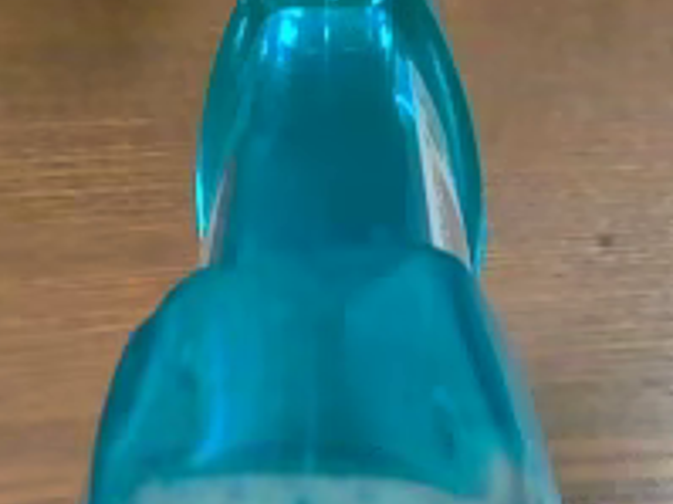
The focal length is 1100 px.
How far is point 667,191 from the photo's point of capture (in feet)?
0.870

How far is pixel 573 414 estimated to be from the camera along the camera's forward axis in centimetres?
27.4

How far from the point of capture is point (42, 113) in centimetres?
25.0

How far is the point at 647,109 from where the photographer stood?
0.857 feet

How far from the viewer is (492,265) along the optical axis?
0.870 ft

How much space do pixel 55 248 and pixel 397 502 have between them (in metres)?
0.189

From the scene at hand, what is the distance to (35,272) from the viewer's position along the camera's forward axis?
0.256 metres

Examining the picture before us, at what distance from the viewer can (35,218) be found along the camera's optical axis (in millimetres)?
254

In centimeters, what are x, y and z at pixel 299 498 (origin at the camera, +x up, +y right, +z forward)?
(-1.8, -0.3, 8.0)

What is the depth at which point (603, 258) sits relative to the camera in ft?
0.875

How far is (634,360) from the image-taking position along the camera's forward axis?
10.72 inches

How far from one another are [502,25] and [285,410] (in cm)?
18.8

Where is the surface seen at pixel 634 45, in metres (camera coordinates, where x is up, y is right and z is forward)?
(0.049, 0.071, 0.258)

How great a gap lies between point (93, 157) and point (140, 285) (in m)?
0.032

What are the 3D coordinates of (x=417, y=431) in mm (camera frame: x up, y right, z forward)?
(-13, 6, 83)
